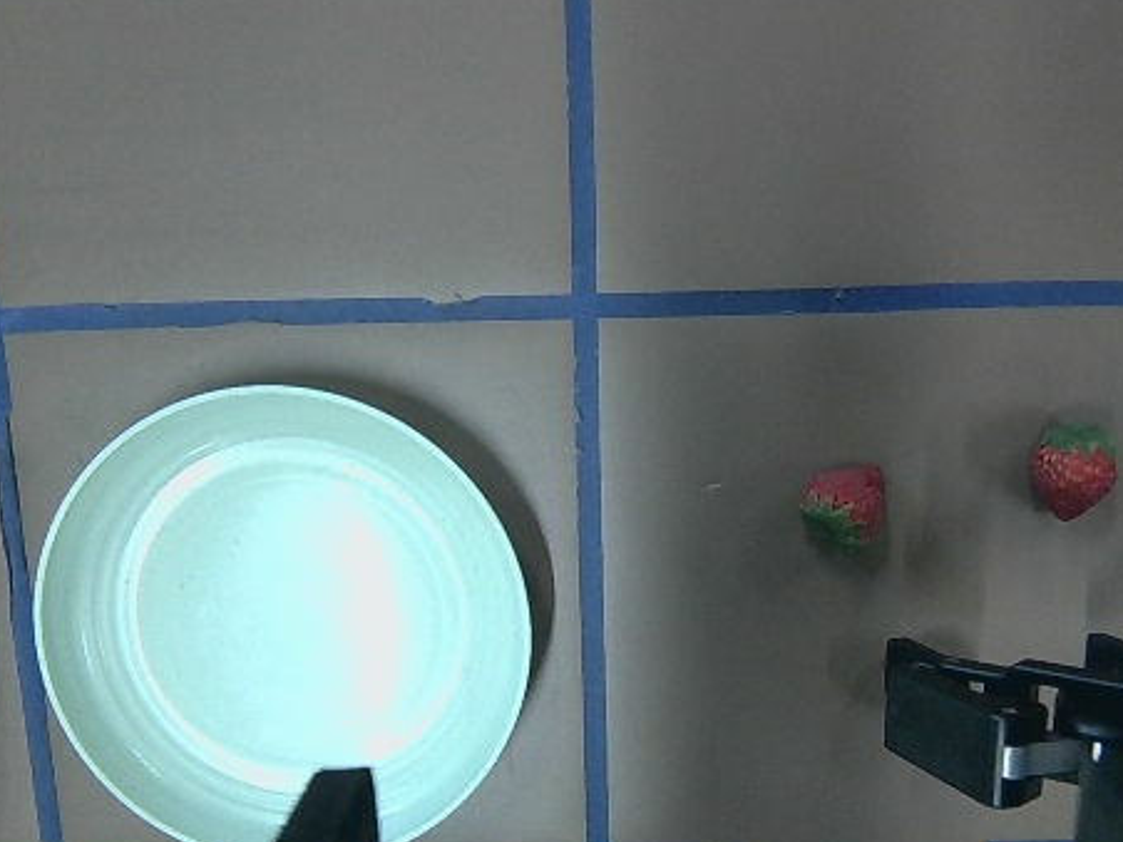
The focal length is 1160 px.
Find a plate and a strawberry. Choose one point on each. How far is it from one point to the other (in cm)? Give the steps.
Plate: at (281, 594), depth ~ 47.5 cm
Strawberry: at (1072, 460), depth ~ 43.8 cm
Offset across the image ~ 31.4 cm
Depth offset = 47.5 - 43.8 = 3.7 cm
Distance = sqrt(offset across the image**2 + depth offset**2) = sqrt(31.4**2 + 3.7**2) = 31.6 cm
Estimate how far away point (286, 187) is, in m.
0.447
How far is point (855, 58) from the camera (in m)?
0.436
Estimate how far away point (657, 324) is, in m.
0.456
